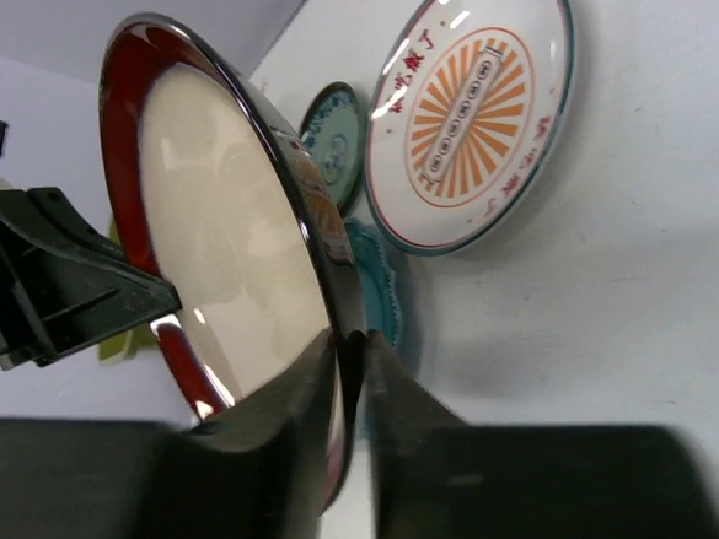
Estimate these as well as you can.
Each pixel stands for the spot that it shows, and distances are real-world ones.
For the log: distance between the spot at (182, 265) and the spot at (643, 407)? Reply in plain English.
About 23.8 centimeters apart.

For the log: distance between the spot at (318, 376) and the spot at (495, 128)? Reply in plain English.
About 25.6 centimeters apart.

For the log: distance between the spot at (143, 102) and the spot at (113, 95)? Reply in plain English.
About 1.6 centimeters apart.

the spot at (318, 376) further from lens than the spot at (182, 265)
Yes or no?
no

